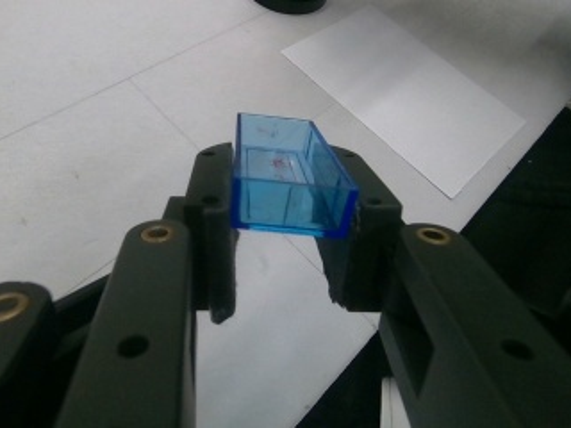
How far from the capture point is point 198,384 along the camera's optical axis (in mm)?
156

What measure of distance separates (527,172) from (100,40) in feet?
0.987

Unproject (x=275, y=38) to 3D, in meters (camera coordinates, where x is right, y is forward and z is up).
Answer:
(-0.007, 0.273, 0.125)

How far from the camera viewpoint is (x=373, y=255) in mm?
92

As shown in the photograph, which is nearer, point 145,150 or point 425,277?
point 425,277

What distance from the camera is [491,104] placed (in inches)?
11.48

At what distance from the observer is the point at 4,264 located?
0.519ft

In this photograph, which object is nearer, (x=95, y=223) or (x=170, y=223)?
(x=170, y=223)

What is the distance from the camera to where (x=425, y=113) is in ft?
0.889

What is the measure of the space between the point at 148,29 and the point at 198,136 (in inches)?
3.75

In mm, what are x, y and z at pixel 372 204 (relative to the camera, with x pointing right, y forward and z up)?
(19, 90, 2)

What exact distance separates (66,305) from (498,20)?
1.316ft

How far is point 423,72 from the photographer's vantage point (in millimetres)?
292

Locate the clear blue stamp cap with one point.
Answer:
(289, 182)

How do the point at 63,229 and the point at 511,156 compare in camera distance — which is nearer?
the point at 63,229

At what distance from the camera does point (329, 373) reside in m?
0.174

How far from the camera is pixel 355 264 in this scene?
0.092 m

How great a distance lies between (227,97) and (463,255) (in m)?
0.192
